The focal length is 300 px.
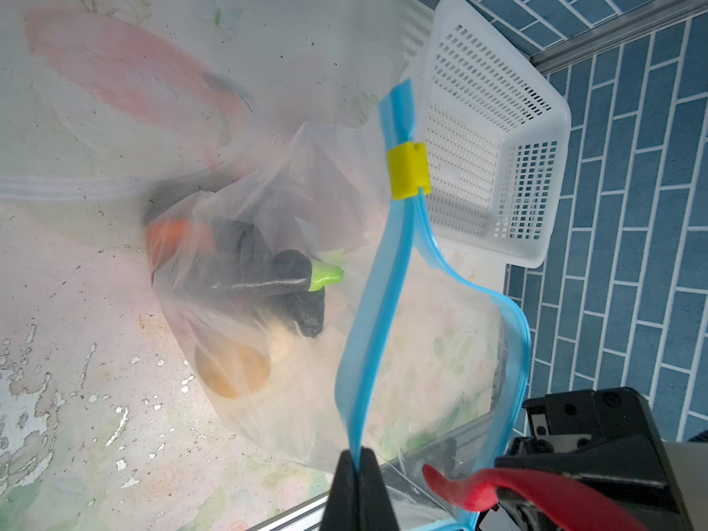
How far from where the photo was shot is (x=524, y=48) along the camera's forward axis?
631mm

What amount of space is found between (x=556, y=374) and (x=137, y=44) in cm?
85.7

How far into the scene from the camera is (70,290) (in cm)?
28.1

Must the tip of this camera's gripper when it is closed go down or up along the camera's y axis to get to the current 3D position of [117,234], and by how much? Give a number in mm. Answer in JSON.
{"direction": "up", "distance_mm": 86}

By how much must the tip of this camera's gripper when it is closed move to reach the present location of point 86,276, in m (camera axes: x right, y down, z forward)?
(-0.256, -0.048, 0.197)

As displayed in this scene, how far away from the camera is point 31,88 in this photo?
0.859 ft

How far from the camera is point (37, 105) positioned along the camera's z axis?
26.4 centimetres

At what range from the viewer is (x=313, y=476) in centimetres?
44.4

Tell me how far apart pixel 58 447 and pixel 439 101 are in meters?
0.634

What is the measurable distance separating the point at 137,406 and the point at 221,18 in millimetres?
396

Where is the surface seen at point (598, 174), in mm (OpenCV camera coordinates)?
(474, -163, 592)

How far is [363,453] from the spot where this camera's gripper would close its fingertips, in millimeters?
15

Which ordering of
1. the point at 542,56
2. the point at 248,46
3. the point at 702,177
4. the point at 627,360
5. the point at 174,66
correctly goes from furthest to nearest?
the point at 542,56 → the point at 627,360 → the point at 702,177 → the point at 248,46 → the point at 174,66

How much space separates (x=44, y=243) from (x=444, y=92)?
0.530 m

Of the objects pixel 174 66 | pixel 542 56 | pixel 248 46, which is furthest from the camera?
pixel 542 56

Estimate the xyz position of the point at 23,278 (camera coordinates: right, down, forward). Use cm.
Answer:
(-29.3, 1.0, 26.4)

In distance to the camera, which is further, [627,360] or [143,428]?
[627,360]

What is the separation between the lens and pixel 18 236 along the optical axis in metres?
0.261

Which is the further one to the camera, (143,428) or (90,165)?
(143,428)

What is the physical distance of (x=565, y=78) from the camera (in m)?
0.640

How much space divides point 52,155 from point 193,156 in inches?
4.34

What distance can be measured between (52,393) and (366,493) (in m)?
0.369

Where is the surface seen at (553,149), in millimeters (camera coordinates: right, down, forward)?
(356, -191, 548)

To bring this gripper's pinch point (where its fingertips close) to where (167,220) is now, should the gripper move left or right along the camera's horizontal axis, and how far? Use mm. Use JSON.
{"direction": "left", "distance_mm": 185}

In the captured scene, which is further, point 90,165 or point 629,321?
point 629,321

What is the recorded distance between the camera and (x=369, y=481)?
68 mm

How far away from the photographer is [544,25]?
0.570 meters
